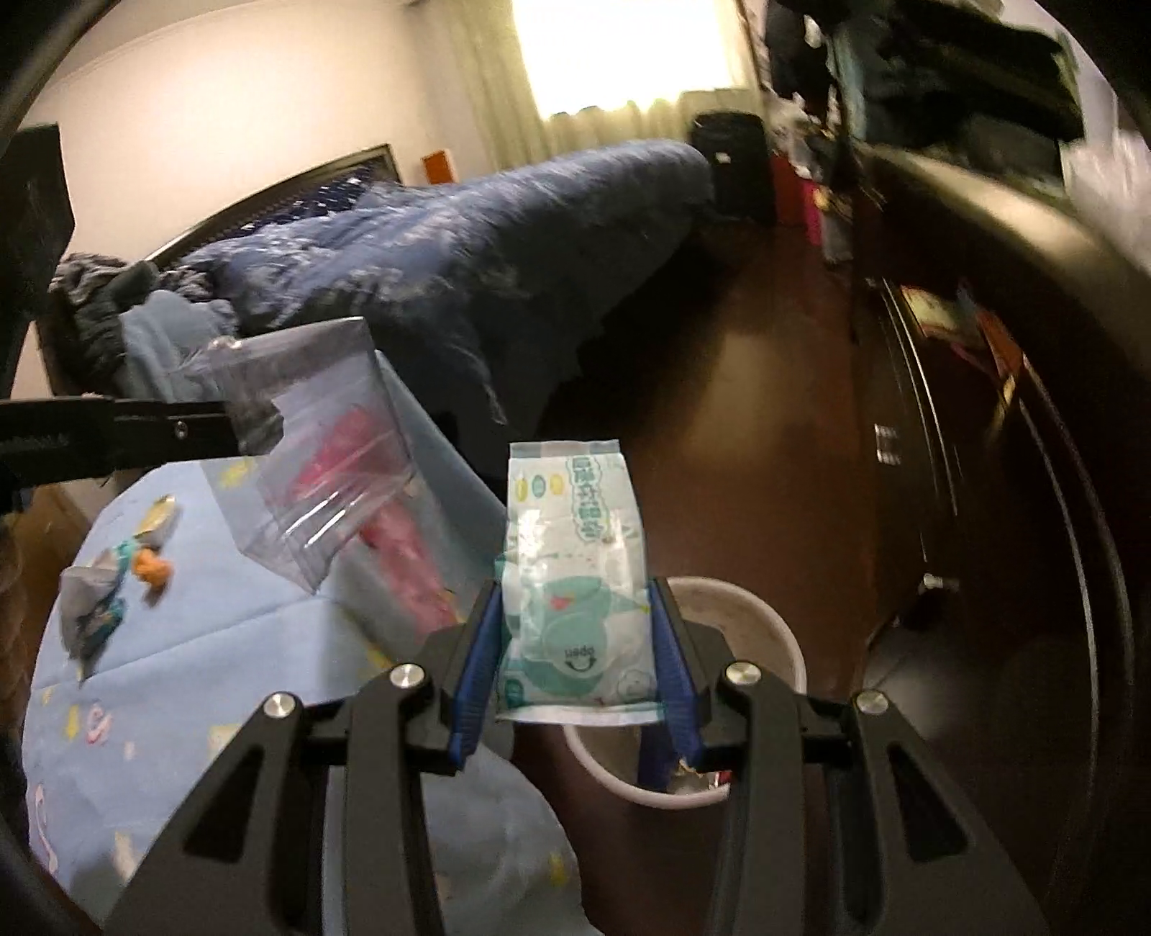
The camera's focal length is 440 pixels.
Not the length, the width: how wide is the wet-wipe pack, in cm? Answer: 4.0 cm
Say the depth of the wet-wipe pack. In cm, please. Answer: 11.7 cm
Please estimate how far the white bin at pixel (748, 626) lies from the wet-wipe pack at pixel (575, 584). In cm, please. Answer: 35.9 cm
From the camera, how far is the white bin, in cm? Answer: 40.8 cm
